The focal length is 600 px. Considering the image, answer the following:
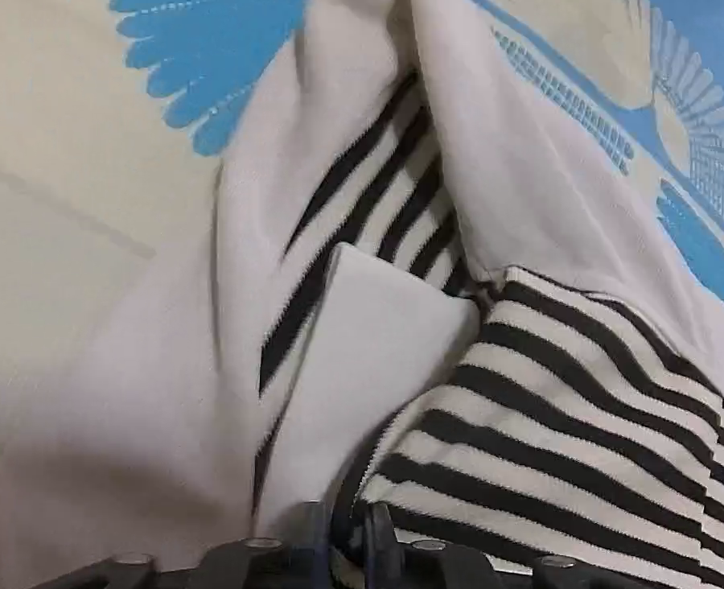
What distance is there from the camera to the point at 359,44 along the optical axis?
198 mm

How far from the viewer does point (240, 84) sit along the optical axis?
0.194 metres

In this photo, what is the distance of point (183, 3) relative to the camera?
19.3 cm

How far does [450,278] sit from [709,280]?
0.578ft

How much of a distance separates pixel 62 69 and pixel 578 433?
0.206 m

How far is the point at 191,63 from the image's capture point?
7.41 inches

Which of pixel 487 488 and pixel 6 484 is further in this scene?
pixel 487 488

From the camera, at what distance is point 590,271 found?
0.197 m

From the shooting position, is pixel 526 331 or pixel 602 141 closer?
pixel 526 331

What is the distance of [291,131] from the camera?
18.8cm

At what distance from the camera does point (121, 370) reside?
0.514 ft

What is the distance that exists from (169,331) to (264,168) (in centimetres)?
5.8

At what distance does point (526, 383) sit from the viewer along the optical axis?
0.581ft

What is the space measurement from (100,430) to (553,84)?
0.241 metres

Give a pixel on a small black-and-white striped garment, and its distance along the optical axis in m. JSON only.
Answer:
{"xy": [569, 399], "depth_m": 0.181}

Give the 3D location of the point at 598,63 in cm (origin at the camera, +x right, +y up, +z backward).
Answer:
(12.6, 12.7, -28.6)

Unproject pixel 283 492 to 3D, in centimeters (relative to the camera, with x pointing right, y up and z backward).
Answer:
(-2.2, -5.5, -16.0)
